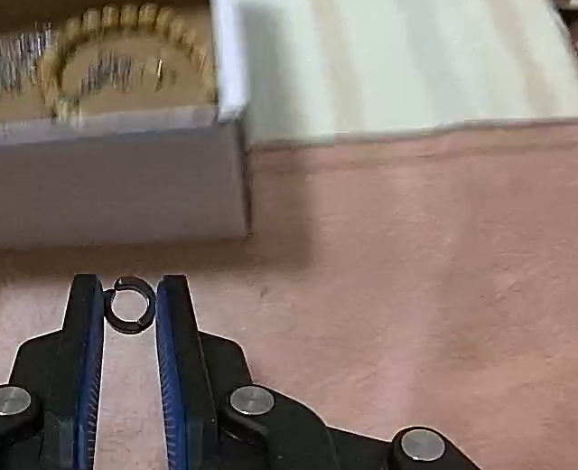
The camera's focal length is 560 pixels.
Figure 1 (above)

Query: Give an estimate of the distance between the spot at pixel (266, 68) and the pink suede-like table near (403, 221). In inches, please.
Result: About 3.2 in
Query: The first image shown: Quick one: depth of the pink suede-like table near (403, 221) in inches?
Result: About 7.4 in
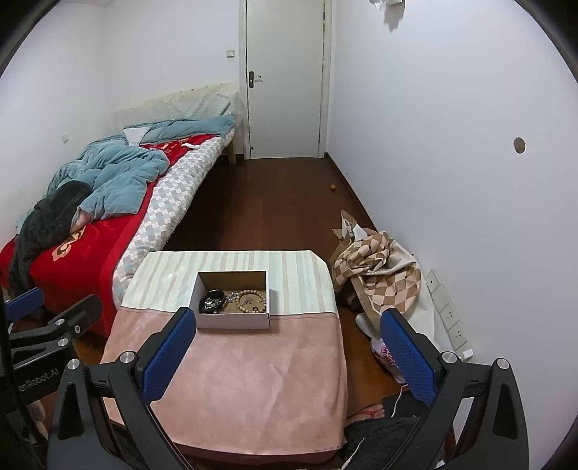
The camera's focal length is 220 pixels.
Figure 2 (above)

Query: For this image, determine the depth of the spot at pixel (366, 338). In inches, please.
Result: About 34.5 in
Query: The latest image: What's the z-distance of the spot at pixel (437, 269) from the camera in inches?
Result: About 29.2 in
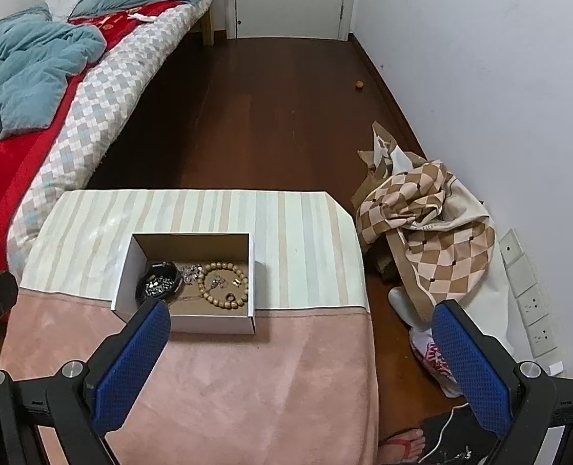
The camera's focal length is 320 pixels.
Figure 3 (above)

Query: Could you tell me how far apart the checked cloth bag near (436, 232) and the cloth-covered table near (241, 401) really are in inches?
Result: About 26.3 in
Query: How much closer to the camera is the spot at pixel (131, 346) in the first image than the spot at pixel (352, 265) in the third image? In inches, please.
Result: 11.8 in
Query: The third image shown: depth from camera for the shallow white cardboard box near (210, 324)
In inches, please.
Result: About 14.5 in
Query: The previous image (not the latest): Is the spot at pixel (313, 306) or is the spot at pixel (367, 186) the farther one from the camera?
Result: The spot at pixel (367, 186)
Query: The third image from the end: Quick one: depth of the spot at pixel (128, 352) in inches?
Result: About 6.6 in
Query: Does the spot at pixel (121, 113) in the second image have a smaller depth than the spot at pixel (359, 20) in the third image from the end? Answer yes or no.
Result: No
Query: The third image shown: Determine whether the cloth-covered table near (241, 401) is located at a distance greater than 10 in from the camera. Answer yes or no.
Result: Yes
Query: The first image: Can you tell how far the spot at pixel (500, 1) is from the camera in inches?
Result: About 9.0 in
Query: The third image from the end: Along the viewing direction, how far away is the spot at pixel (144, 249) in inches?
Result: About 7.1 in
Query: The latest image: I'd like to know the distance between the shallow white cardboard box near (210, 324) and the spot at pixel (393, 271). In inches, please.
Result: About 24.6 in
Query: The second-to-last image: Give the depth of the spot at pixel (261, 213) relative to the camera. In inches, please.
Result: About 62.2 in
